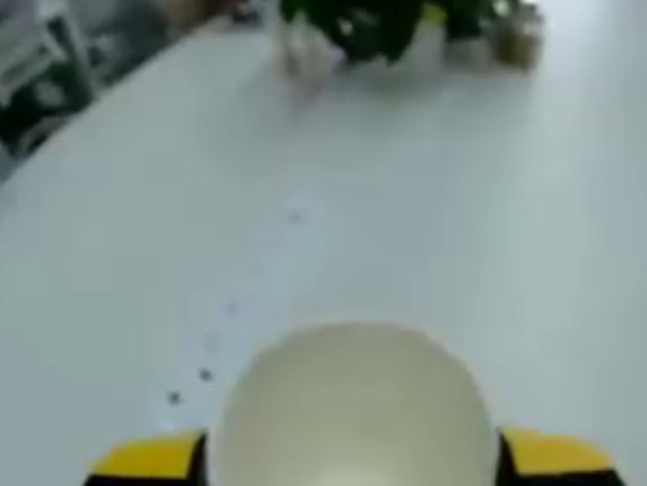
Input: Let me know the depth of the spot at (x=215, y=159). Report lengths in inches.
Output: 25.4 inches or so.
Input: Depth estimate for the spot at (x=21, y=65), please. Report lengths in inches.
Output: That's 81.7 inches.
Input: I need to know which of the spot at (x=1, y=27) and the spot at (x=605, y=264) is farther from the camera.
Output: Probably the spot at (x=1, y=27).
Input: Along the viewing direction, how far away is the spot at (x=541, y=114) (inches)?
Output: Close to 23.9 inches.
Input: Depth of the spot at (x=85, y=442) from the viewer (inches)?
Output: Roughly 14.0 inches.
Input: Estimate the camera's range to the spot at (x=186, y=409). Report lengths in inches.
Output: 14.7 inches from the camera.
